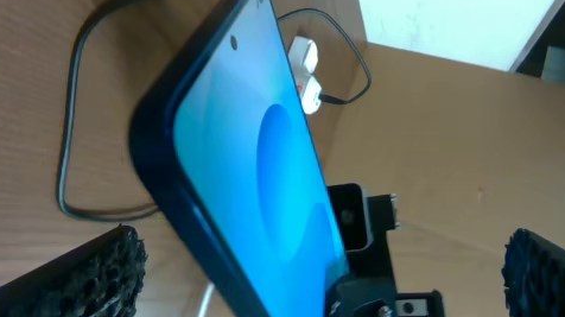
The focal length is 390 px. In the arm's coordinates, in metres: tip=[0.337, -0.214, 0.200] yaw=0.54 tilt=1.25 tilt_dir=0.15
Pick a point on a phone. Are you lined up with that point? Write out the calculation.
Phone: pixel (223, 153)
Going straight down, the gripper lands at: (276, 232)
Offset right in the image ≈ -0.001 m
Offset up in the image ≈ 0.031 m
Image right, in the arm's axes = (cos(yaw), sin(yaw)) = (cos(0.54), sin(0.54)) = (0.858, 0.514)
Image up, in the arm's axes = (-sin(yaw), cos(yaw)) = (-0.514, 0.858)
Move = offset right × image right + offset up × image up = -0.001 × (0.858, 0.514) + 0.031 × (-0.514, 0.858) = (-0.017, 0.026) m
Goal = tip + move = (0.337, -0.214) + (-0.017, 0.026) = (0.320, -0.188) m
Distance to move = √((-0.017)² + 0.026²) = 0.031 m
Lined up (within 0.02 m)? 0.031 ≥ 0.02, so no
